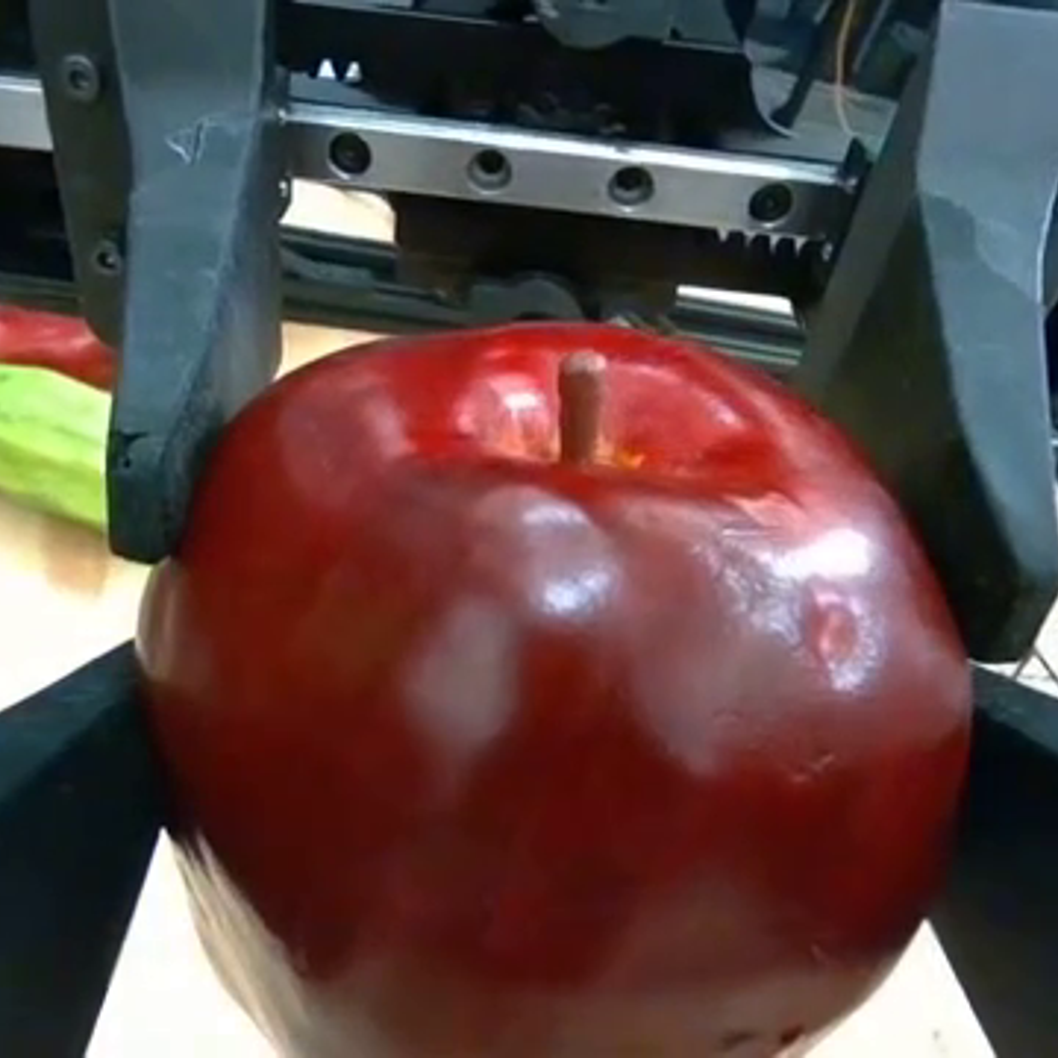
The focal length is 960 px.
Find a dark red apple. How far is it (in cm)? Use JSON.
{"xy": [553, 656], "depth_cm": 6.5}
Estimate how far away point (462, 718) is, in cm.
6.5
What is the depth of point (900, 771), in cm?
6.9
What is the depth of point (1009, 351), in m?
0.090
